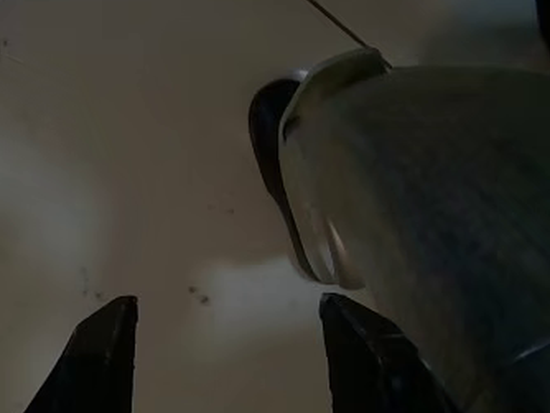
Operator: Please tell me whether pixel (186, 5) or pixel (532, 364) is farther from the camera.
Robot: pixel (186, 5)
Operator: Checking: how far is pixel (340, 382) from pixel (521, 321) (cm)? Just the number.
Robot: 2.7
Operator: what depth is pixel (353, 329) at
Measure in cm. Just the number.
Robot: 9.5
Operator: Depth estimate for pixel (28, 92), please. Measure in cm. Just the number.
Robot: 57.5
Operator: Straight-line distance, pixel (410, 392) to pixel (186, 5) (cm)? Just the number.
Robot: 53.3
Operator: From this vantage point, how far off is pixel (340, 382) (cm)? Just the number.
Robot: 9.9
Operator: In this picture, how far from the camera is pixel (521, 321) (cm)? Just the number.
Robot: 10.1
